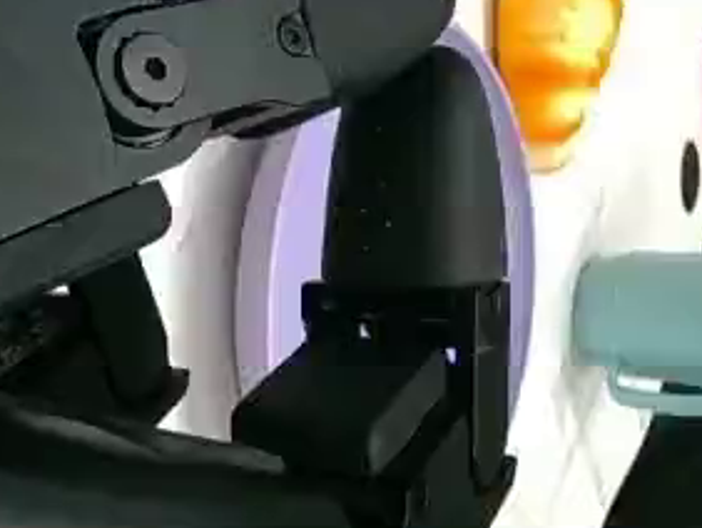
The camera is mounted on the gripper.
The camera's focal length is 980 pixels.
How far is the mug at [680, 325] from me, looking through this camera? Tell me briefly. It's about 51.8 centimeters away.
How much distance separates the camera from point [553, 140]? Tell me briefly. I'd say 44.9 centimeters.
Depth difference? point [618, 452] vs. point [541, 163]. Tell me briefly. 18.5 centimeters.
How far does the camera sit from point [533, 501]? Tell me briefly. Around 52.3 centimeters.
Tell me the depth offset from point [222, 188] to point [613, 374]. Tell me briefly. Roughly 25.4 centimeters farther from the camera.
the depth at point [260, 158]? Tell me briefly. Maybe 30.1 centimeters.
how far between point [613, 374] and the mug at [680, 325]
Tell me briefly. Straight line: 4.8 centimeters.
